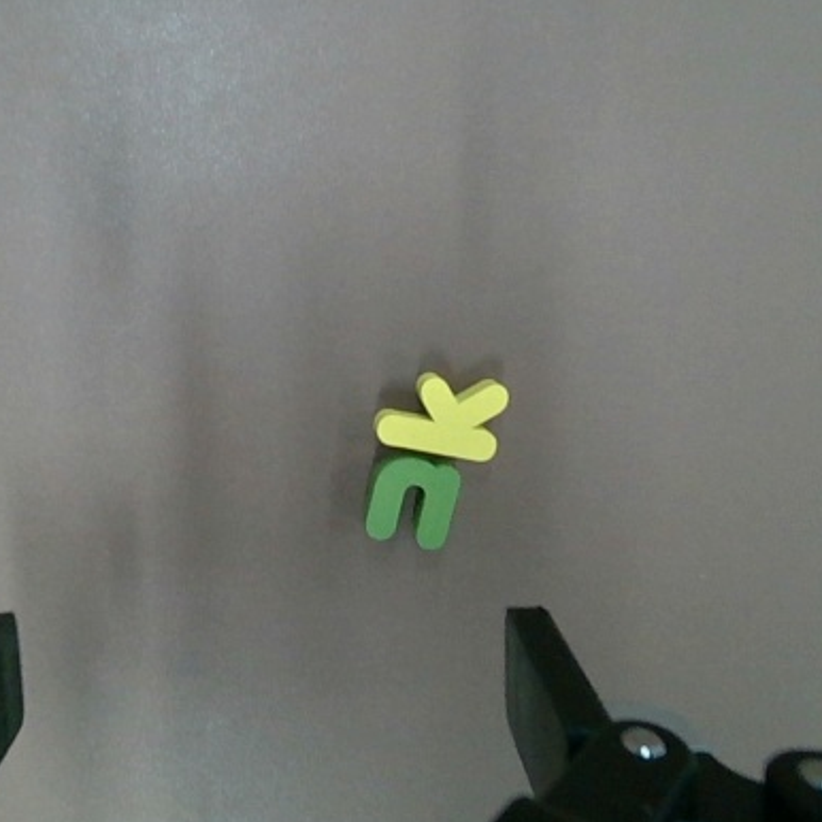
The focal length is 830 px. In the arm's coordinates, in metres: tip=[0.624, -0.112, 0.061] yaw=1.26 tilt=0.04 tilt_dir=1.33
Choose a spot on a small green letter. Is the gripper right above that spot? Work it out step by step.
Small green letter: at (401, 473)
Where the gripper would land: (266, 510)
Offset right in the picture ≈ 0.037 m
Offset up in the picture ≈ 0.012 m
Picture right, in the arm's axes = (cos(yaw), sin(yaw)) = (cos(1.26), sin(1.26)) = (0.306, 0.952)
Picture up, in the arm's axes = (-sin(yaw), cos(yaw)) = (-0.952, 0.306)
Move = offset right × picture right + offset up × picture up = 0.037 × (0.306, 0.952) + 0.012 × (-0.952, 0.306) = (0.000, 0.039) m
New position = tip + move = (0.624, -0.112) + (0.000, 0.039) = (0.624, -0.073) m
Distance to move = √(0.000² + 0.039²) = 0.039 m
Lined up (within 0.02 m)? 0.039 ≥ 0.02, so no
